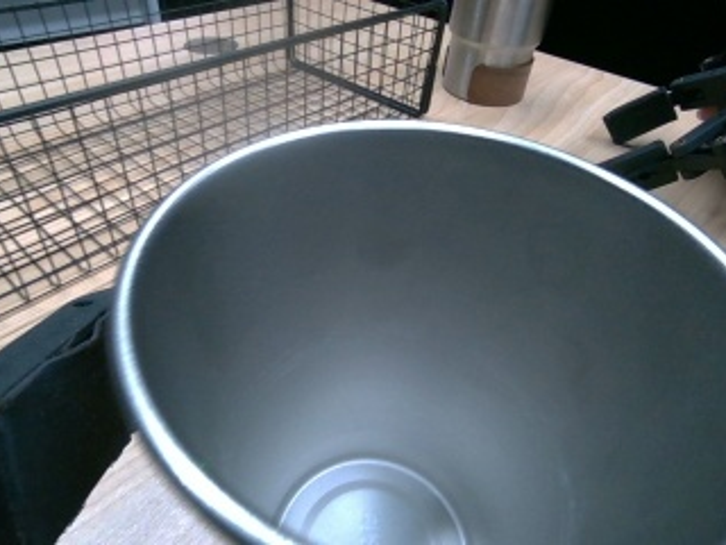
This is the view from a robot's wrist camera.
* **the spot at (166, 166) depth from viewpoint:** 0.28 m
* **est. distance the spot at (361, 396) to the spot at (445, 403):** 0.02 m
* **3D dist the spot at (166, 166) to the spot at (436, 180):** 0.23 m
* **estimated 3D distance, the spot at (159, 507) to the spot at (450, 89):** 0.36 m
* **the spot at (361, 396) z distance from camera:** 0.13 m
